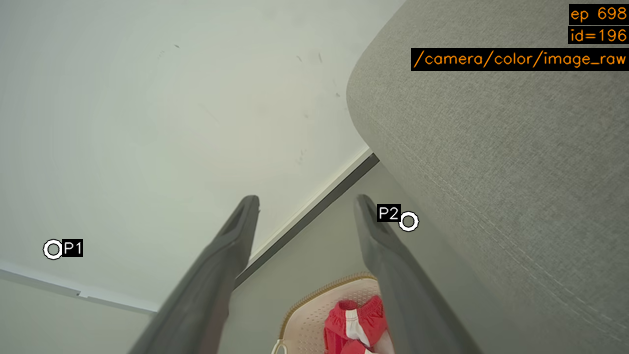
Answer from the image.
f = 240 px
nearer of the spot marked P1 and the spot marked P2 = spot marked P2
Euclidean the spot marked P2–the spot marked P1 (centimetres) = 113.8
